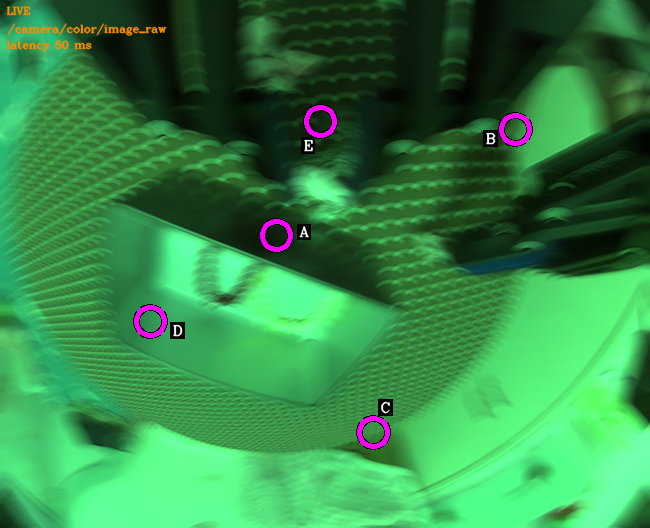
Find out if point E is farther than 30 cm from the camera no
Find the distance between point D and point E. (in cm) The distance from point D to point E is 16.5 cm.
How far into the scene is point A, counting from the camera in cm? Point A is at a depth of 12.3 cm.
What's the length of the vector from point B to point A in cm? Measured point to point, point B and point A are 103.1 cm apart.
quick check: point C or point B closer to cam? Between point C and point B, the one closer to the camera is point C.
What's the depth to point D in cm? The range from the camera to point D is 14.5 cm.
